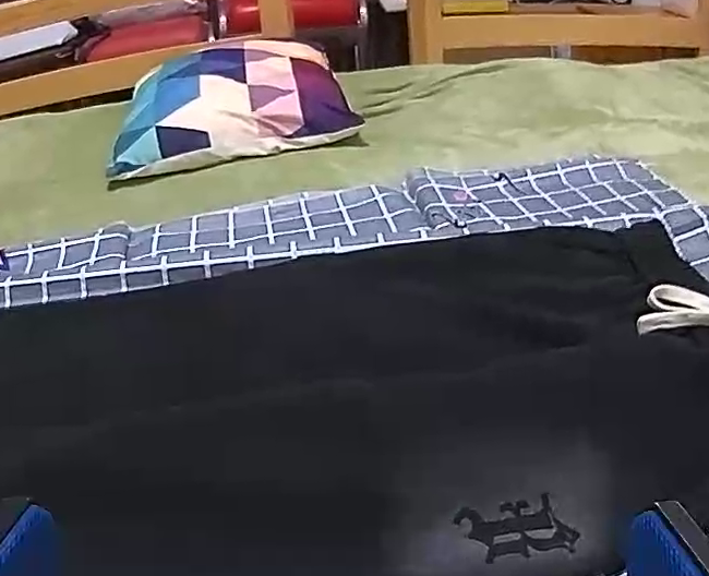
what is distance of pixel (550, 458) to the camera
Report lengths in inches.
16.6

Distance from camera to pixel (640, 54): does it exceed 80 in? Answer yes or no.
No

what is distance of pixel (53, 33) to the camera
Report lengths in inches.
73.4

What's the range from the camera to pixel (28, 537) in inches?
3.9

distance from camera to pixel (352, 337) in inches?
21.8

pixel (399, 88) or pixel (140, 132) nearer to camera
pixel (140, 132)

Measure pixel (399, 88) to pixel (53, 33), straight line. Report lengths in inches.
52.9

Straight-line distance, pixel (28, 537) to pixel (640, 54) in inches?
58.9

